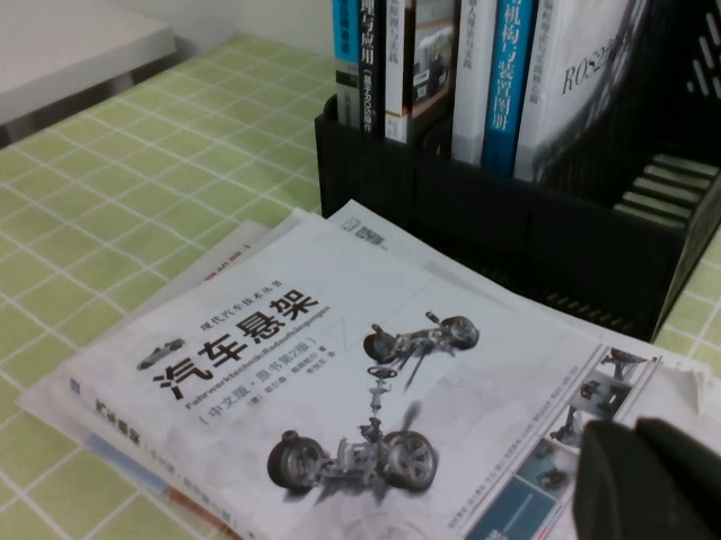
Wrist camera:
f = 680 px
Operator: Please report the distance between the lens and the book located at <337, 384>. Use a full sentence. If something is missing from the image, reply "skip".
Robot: From the lens, the book located at <337, 384> is about 13.0 in away.
